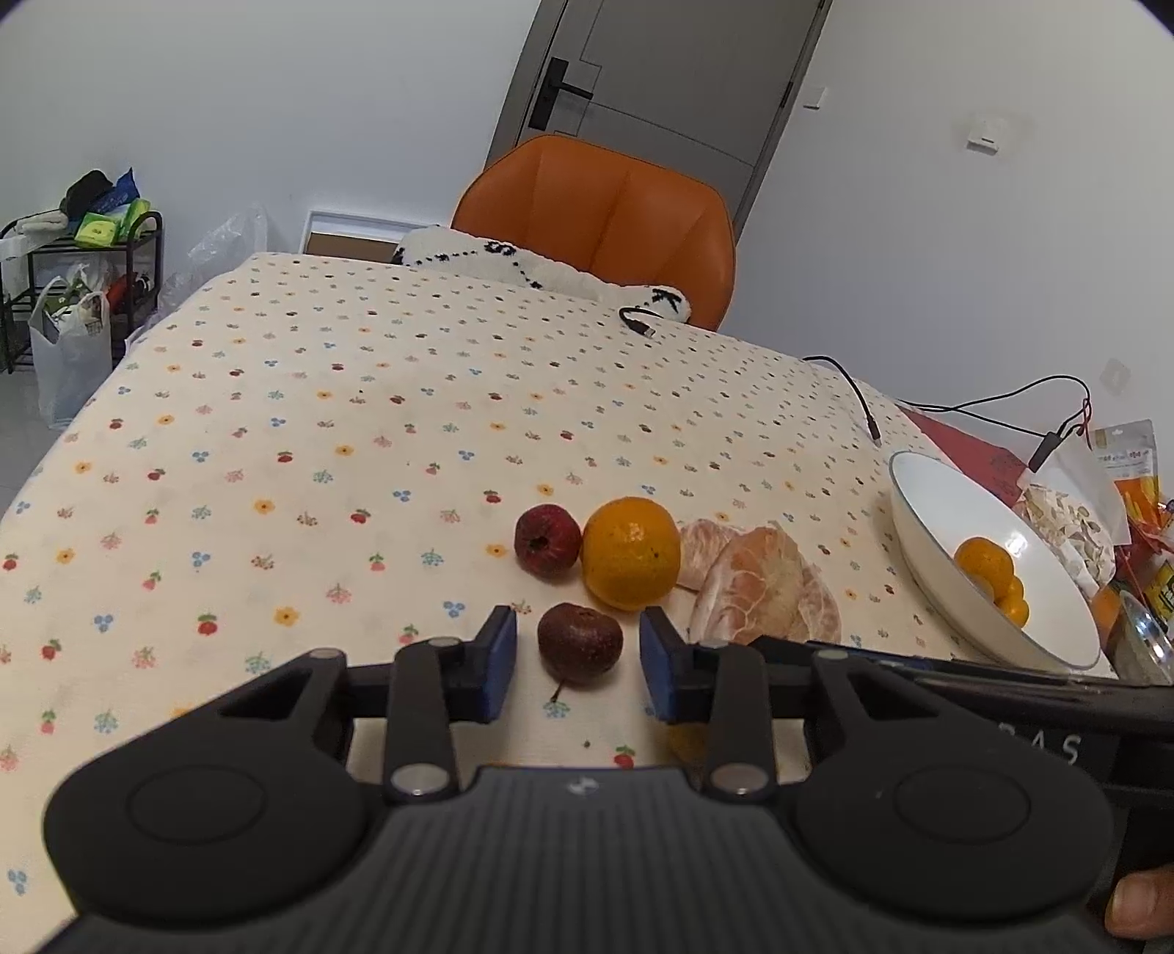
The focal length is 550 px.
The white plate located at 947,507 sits 352 mm from the camera.
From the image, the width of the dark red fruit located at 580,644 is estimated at 26 mm.
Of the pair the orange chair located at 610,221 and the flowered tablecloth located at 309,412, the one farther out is the orange chair.
